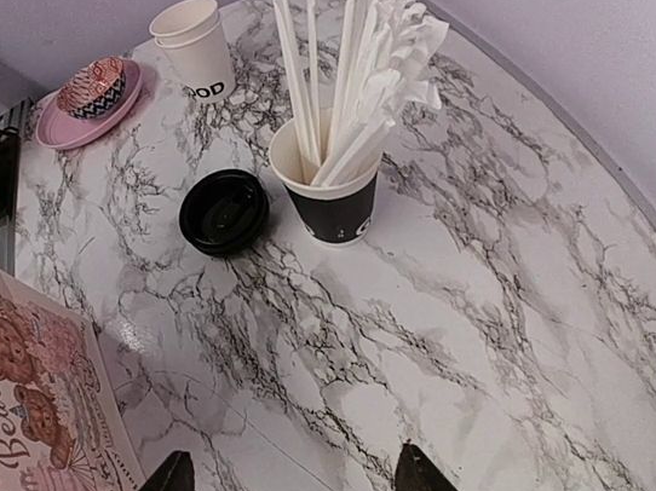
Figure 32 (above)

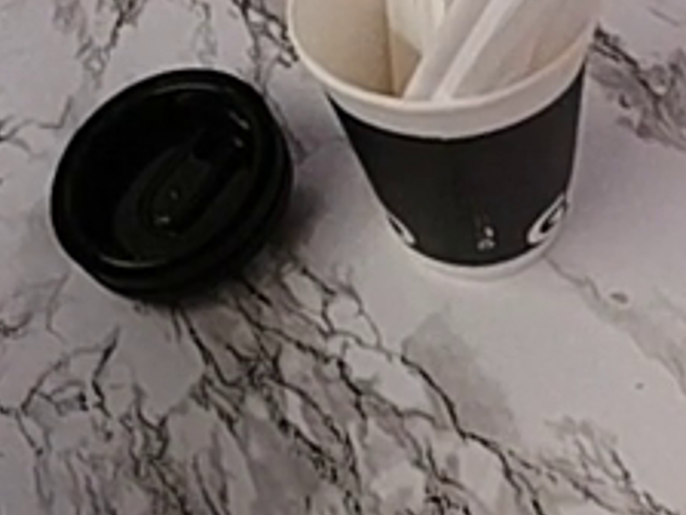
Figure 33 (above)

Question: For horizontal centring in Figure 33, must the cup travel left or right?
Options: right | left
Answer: left

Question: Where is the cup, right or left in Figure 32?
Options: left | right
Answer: left

